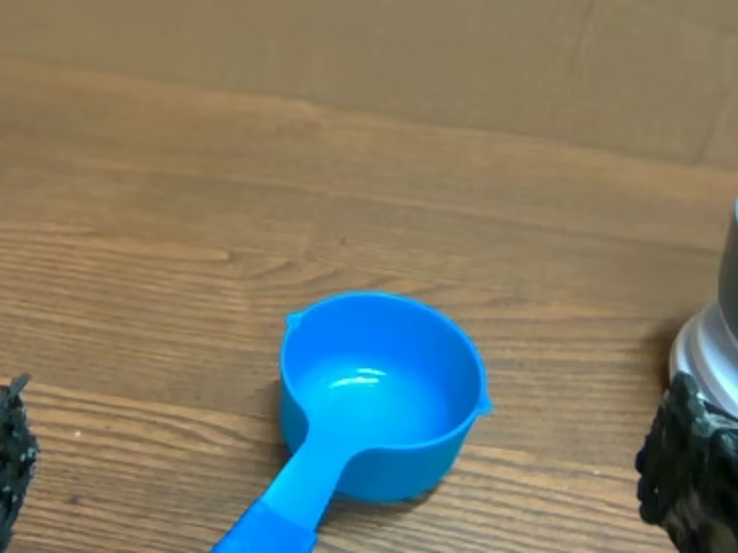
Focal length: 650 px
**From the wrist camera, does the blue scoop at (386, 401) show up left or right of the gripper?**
Right.

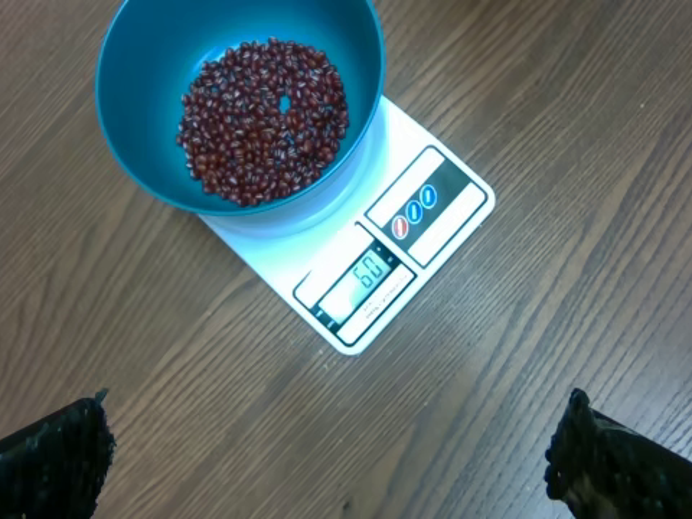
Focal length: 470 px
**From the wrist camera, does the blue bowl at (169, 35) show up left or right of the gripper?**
Left.

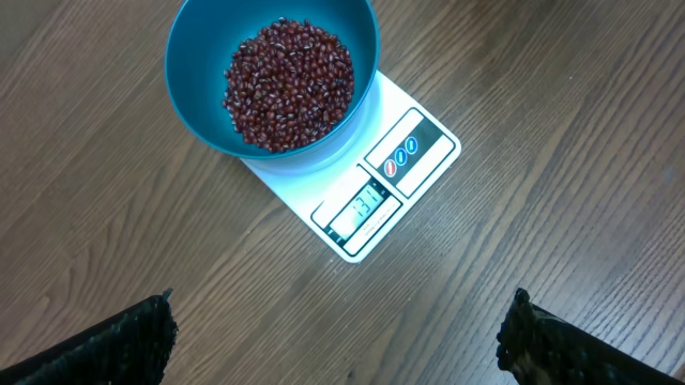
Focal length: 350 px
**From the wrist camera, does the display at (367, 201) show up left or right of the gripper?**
Right.

